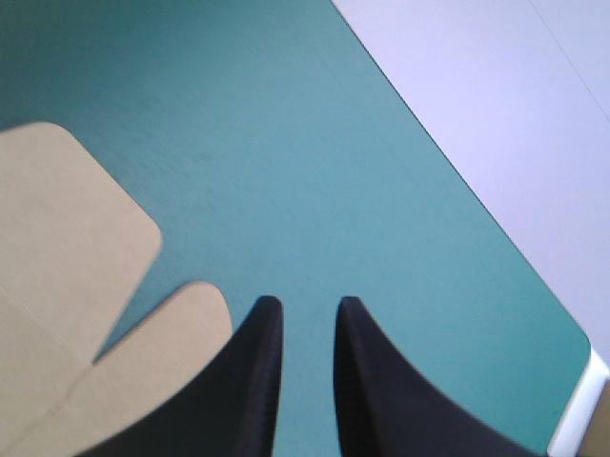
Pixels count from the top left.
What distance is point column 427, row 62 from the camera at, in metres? Close to 0.530 m.
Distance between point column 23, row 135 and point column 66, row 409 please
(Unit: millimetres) The distance is about 188 mm.
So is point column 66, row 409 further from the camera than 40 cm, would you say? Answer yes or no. No
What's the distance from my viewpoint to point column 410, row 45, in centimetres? Estimated at 52.2 cm.
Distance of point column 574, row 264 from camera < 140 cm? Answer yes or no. Yes
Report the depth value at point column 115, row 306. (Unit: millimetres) 341 mm or so.
